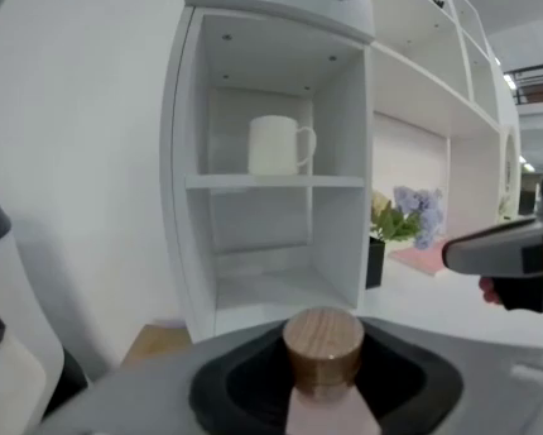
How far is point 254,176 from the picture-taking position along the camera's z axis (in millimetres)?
243

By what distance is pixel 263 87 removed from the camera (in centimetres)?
42.6

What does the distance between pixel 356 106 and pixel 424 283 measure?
1.474 ft

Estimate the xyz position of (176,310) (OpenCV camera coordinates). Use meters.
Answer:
(-0.258, 0.237, 0.461)

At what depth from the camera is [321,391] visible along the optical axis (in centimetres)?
7.3

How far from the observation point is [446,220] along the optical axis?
2.175 ft

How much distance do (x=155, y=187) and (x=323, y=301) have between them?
441mm

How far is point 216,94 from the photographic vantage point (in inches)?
16.18

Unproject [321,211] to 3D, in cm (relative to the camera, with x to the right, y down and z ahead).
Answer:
(11.3, -1.4, 42.1)

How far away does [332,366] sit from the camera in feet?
0.22

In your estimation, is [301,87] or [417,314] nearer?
[417,314]

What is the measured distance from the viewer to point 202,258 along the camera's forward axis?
30.1 centimetres

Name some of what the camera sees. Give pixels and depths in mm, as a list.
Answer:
- small bottle (322, 349): 70 mm
- white mug (279, 143): 284 mm

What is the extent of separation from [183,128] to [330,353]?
251mm

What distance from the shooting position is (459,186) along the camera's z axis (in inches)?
23.33

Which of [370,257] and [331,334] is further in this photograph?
[370,257]

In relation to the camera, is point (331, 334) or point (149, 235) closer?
point (331, 334)

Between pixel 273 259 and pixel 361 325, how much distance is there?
0.41m
